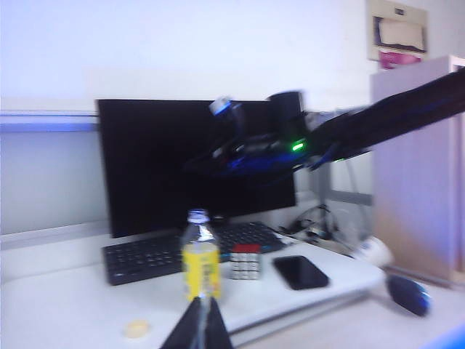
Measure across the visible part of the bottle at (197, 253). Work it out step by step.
Actual span ≈ 6.2 cm
Endpoints: (182, 255), (218, 252)
Span in the image = √((218 - 182)² + (255 - 252)²) = 36 px
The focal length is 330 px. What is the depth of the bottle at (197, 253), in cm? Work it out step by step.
Distance = focal length · actual span / span in the image = 330 · 6.2 / 36 = 56.8 cm
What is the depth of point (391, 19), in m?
1.58
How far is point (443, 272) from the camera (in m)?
0.75
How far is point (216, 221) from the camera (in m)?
0.93
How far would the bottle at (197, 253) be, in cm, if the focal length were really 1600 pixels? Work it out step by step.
Distance = focal length · actual span / span in the image = 1600 · 6.2 / 36 = 275.6 cm
